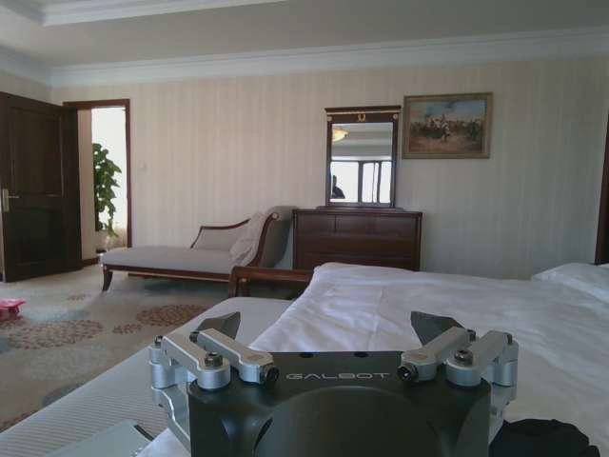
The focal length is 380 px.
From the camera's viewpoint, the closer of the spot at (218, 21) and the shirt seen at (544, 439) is the shirt seen at (544, 439).
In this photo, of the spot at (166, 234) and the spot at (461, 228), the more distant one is the spot at (166, 234).
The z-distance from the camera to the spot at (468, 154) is 11.5 ft.
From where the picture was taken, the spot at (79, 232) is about 15.3 ft away.
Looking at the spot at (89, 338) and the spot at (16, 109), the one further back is the spot at (16, 109).
